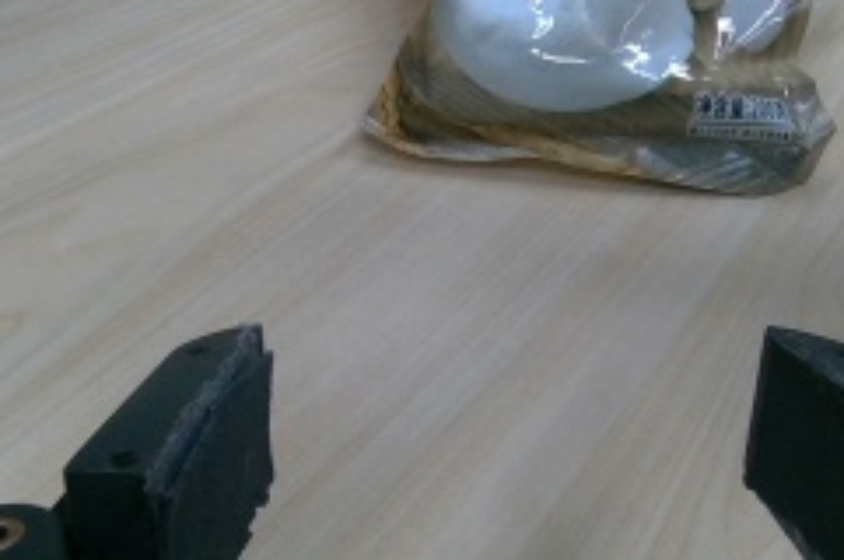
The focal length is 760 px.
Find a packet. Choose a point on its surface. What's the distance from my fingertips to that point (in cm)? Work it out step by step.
Where the fingertips would meet: at (509, 379), depth: about 11.4 cm
Packet: at (621, 19), depth: about 23.1 cm
Ahead = object depth - fingertip depth = 23.1 - 11.4 = 11.7 cm
Right of the fingertips: about 4.4 cm
Down from the fingertips: about -10.2 cm
Total distance = sqrt(ahead^2 + right^2 + down^2) = sqrt(11.7^2 + 4.4^2 + (-10.2)^2) = 16.1 cm
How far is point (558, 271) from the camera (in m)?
0.216
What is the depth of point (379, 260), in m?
0.212
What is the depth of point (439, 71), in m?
0.230
